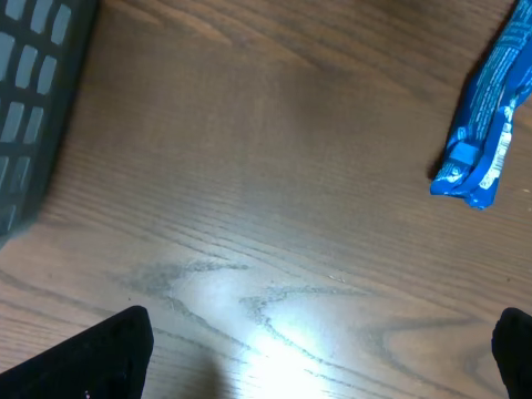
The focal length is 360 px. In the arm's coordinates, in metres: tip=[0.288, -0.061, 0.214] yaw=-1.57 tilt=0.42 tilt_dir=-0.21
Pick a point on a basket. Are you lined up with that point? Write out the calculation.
Basket: at (13, 111)
Spot straight below the gripper: (295, 225)
Gap right in the image ≈ -0.181 m
Gap up in the image ≈ 0.082 m
Image right, in the arm's axes = (cos(yaw), sin(yaw)) = (cos(-1.57), sin(-1.57)) = (0.001, -1.000)
Image up, in the arm's axes = (-sin(yaw), cos(yaw)) = (1.000, 0.001)
Move = gap right · image right + gap up · image up = -0.181 · (0.001, -1.000) + 0.082 · (1.000, 0.001) = (0.082, 0.181) m
Goal = tip + move = (0.288, -0.061) + (0.082, 0.181) = (0.370, 0.120) m
Length of the move = √(0.082² + 0.181²) = 0.199 m
Lined up (within 0.02 m)? 0.199 ≥ 0.02, so no
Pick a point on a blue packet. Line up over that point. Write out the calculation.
Blue packet: at (501, 105)
Spot straight below the gripper: (295, 225)
Gap right in the image ≈ 0.168 m
Gap up in the image ≈ 0.103 m
Image right, in the arm's axes = (cos(yaw), sin(yaw)) = (cos(-1.57), sin(-1.57)) = (0.001, -1.000)
Image up, in the arm's axes = (-sin(yaw), cos(yaw)) = (1.000, 0.001)
Move = gap right · image right + gap up · image up = 0.168 · (0.001, -1.000) + 0.103 · (1.000, 0.001) = (0.103, -0.168) m
Goal = tip + move = (0.288, -0.061) + (0.103, -0.168) = (0.391, -0.229) m
Length of the move = √(0.103² + (-0.168)²) = 0.197 m
Lined up already (within 0.02 m)? 0.197 ≥ 0.02, so no
